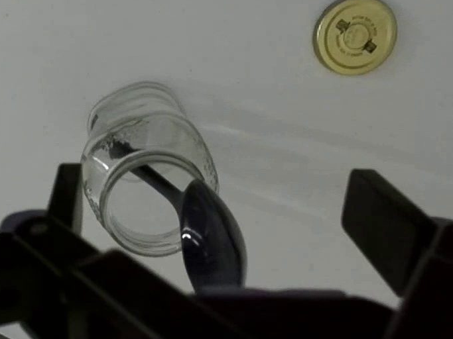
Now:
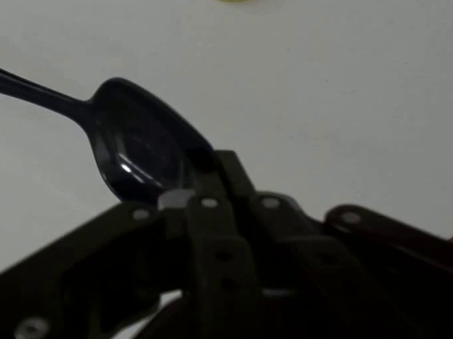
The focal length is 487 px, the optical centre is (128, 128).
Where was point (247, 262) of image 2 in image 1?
on the gripper
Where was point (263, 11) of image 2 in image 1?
[388, 76]
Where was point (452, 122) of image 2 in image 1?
out of view
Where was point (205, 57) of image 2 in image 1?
[343, 128]
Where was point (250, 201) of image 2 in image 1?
on the gripper
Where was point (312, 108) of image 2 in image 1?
[451, 148]
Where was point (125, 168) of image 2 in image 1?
moved
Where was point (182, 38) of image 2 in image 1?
[319, 117]
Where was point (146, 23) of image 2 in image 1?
[284, 113]
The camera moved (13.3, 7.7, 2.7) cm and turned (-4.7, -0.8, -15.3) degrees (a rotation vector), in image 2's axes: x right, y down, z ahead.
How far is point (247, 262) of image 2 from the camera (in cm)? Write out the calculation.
Match in image 1: it moves with the camera, so can't triangulate
Estimated depth ≈ 9.6 cm
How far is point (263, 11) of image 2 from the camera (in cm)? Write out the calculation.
Match in image 1: (388, 76)
Lens distortion: small
Corrected for the turn = (388, 76) rotated by (4.7, 0.8, 15.3) degrees = (408, 108)
Disparity in x = 408 - 263 = 145 px
Pixels from centre = 408 - 128 = 280 px
Depth = (focal length × move right - pixels from centre × move ahead) / disparity = (487 × 13.3 - 280 × 2.7) / 145 = (6477.1 - 756) / 145 = 5721.1 / 145 = 39.5 cm
